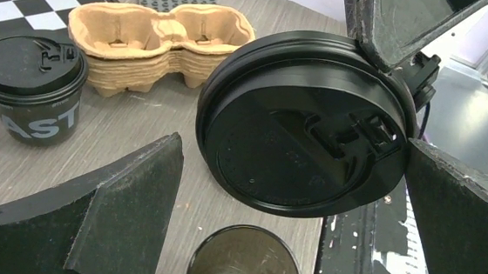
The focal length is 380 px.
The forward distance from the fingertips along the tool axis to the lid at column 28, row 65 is 15.7 cm.
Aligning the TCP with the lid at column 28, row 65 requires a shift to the left.
